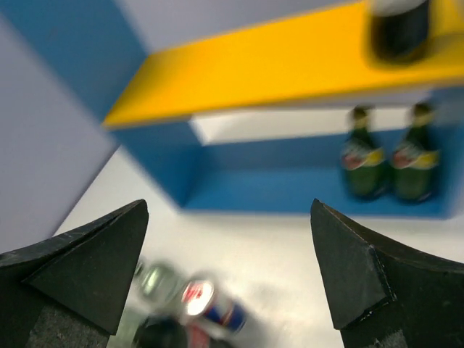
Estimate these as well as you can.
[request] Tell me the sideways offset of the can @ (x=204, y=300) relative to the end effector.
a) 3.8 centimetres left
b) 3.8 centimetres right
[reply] a) 3.8 centimetres left
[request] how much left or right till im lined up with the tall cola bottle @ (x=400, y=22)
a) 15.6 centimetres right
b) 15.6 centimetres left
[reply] a) 15.6 centimetres right
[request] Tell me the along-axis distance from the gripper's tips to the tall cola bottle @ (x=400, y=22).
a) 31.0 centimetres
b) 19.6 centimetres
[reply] b) 19.6 centimetres
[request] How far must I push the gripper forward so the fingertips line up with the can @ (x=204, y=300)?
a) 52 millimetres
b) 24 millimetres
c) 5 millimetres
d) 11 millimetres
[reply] b) 24 millimetres
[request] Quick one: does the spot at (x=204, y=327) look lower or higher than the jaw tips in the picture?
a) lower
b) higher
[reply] a) lower
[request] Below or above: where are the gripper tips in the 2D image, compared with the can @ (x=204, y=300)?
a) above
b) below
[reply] a) above
